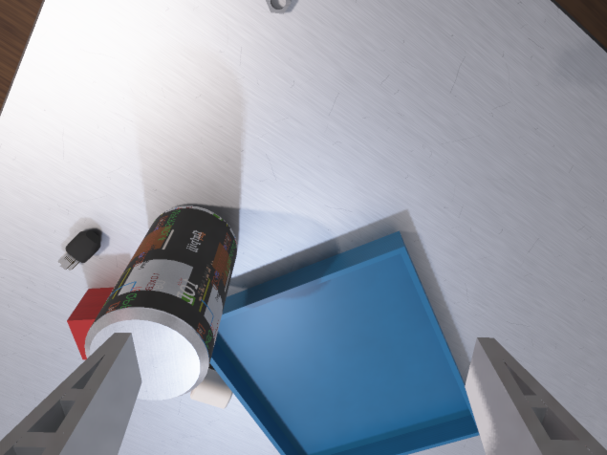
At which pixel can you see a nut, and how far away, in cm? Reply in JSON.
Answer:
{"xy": [275, 10], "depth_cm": 27.3}

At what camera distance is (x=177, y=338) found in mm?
243

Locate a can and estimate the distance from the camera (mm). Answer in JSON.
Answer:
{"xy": [171, 300], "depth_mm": 250}

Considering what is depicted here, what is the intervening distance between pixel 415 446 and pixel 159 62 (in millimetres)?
389

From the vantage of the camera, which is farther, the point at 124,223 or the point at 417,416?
the point at 417,416

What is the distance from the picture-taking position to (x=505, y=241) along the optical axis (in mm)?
354

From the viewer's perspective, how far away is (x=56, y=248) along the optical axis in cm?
36.2

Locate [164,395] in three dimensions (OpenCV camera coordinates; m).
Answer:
(-0.077, 0.093, 0.264)

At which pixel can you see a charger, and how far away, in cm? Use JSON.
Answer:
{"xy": [212, 391], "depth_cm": 40.3}

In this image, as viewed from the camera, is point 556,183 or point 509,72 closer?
point 509,72

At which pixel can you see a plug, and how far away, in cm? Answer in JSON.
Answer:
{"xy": [80, 249], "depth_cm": 34.6}

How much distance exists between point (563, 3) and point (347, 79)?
0.81m

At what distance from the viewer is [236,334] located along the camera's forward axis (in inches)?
15.66

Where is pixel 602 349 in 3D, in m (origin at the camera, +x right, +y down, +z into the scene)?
(0.254, 0.103, 0.405)

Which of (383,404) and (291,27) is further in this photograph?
(383,404)

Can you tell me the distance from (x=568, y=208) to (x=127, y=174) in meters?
0.31

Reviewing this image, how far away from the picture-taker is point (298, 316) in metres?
0.39

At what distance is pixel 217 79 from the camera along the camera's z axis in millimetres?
299

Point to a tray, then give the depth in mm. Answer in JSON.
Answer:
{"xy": [344, 358], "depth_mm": 410}

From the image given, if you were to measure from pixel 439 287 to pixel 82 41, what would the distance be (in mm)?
302

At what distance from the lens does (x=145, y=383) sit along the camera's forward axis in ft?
0.85

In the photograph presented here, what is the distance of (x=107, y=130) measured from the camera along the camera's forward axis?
0.32m
